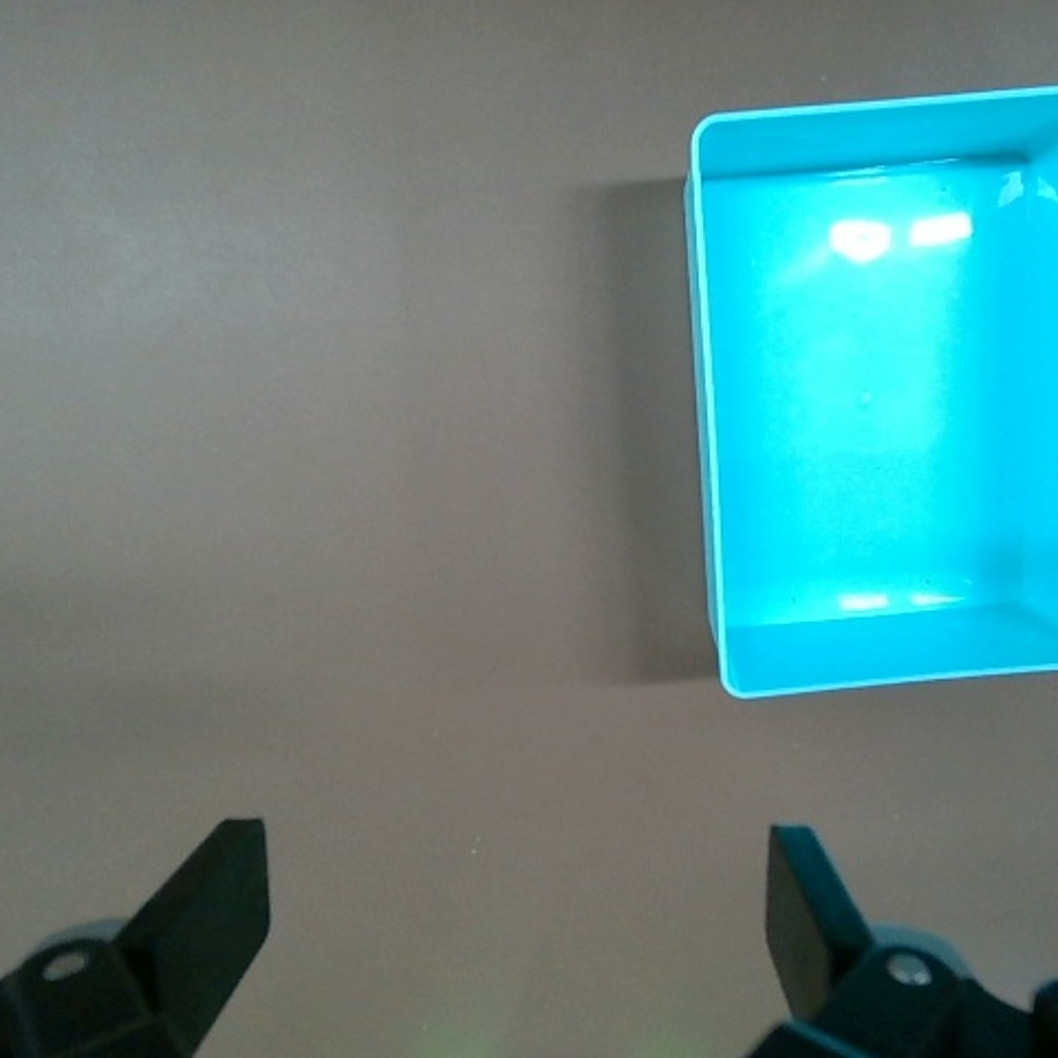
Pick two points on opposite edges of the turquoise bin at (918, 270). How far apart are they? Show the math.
Real span ~ 32.2 cm
Opposite edges: (914, 100), (946, 676)
Span in the image = sqrt((946 - 914)**2 + (676 - 100)**2) = 577 px
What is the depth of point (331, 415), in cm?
56.2
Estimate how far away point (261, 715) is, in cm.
60.2
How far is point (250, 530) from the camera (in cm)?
57.6
